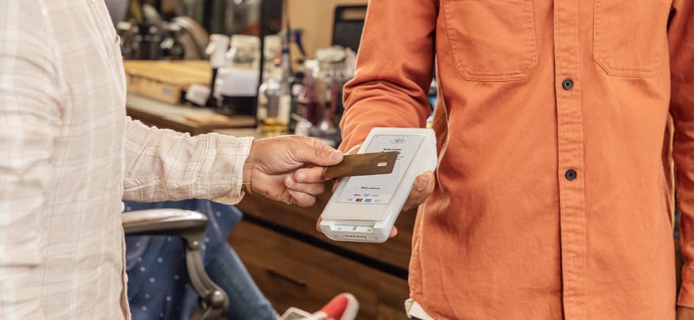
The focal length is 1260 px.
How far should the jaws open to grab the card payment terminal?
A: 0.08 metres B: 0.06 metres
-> A
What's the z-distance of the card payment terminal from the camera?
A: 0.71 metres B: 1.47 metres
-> B
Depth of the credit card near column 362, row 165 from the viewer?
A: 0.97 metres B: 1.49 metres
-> B
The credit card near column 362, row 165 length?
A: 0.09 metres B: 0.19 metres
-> A
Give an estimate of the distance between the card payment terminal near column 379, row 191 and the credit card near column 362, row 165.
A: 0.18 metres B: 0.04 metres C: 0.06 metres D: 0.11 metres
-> B
